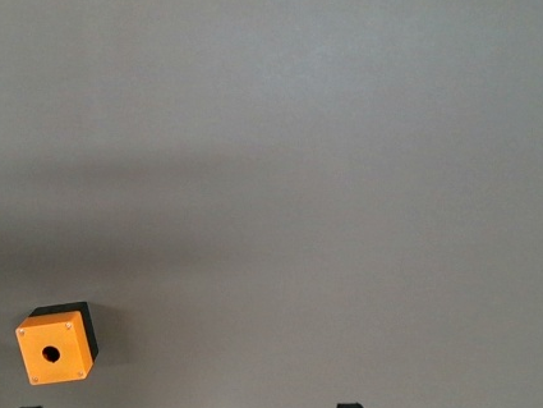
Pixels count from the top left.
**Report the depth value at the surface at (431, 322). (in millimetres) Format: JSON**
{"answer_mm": 663}

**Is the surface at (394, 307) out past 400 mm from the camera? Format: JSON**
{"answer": true}

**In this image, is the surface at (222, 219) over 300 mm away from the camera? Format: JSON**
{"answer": true}

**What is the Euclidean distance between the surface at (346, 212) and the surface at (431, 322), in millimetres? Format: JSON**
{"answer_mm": 190}

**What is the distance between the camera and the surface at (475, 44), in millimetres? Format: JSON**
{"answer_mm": 594}

